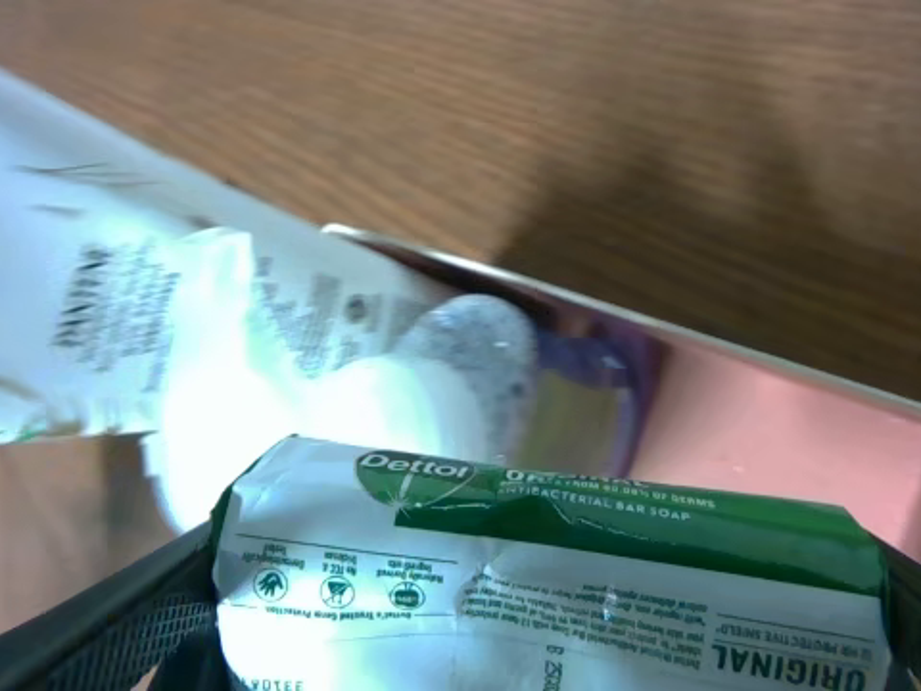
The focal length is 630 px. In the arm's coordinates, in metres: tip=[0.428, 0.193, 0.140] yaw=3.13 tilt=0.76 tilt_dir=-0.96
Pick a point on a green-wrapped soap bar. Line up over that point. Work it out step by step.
Green-wrapped soap bar: at (557, 559)
Where the gripper would land: (530, 571)
Offset right in the image ≈ 0.014 m
Offset up in the image ≈ 0.006 m
Image right, in the arm's axes = (cos(yaw), sin(yaw)) = (cos(3.13), sin(3.13)) = (-1.000, 0.012)
Image up, in the arm's axes = (-sin(yaw), cos(yaw)) = (-0.012, -1.000)
Move = offset right * image right + offset up * image up = 0.014 * (-1.000, 0.012) + 0.006 * (-0.012, -1.000) = (-0.014, -0.006) m
Target = tip + move = (0.428, 0.193) + (-0.014, -0.006) = (0.414, 0.187) m
Length of the move = sqrt((-0.014)^2 + (-0.006)^2) = 0.015 m
Already lined up (within 0.02 m)? 0.015 < 0.02, so yes
